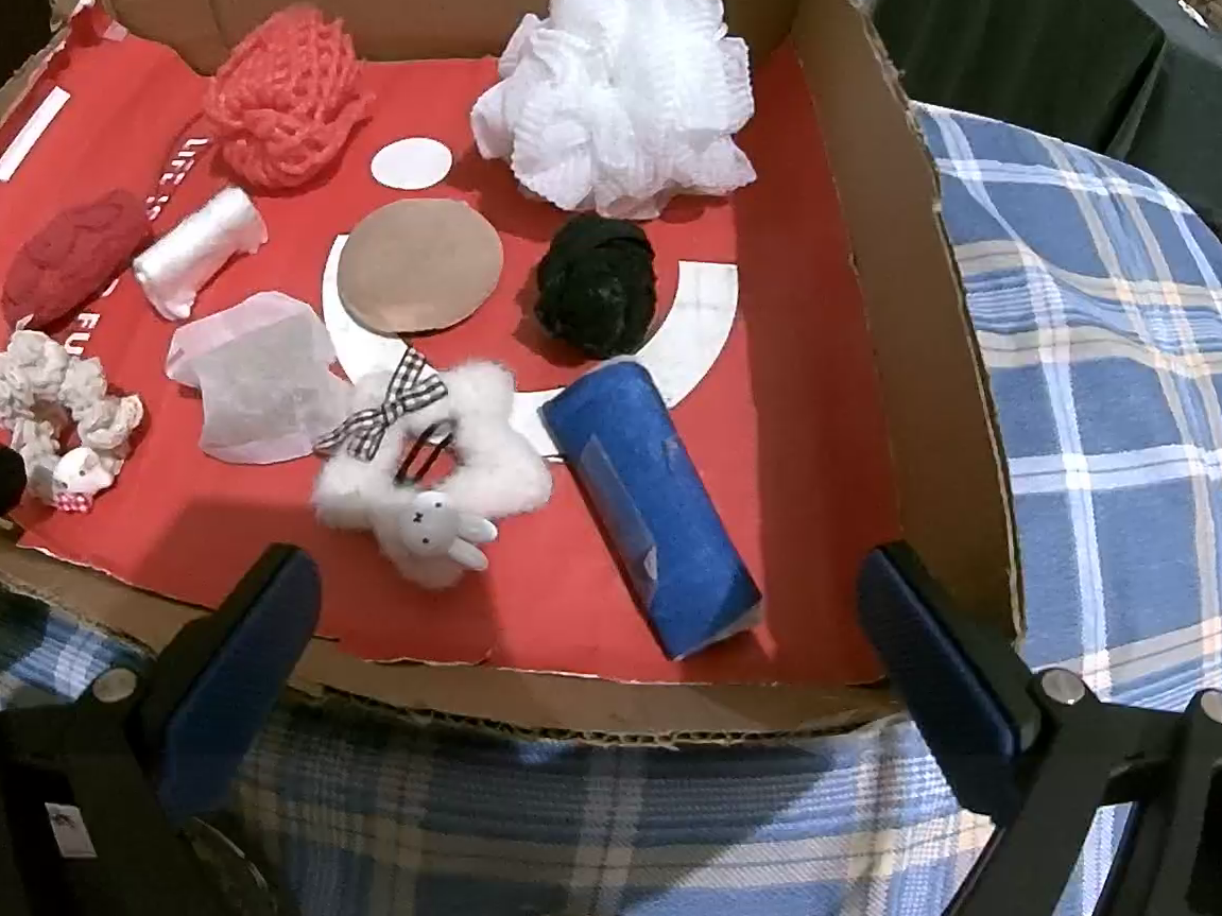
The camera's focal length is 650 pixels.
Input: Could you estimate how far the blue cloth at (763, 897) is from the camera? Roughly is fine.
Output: about 11 cm
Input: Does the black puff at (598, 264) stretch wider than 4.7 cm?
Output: no
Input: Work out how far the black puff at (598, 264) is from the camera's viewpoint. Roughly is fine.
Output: about 17 cm
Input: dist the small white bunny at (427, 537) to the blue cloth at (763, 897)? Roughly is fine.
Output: about 12 cm
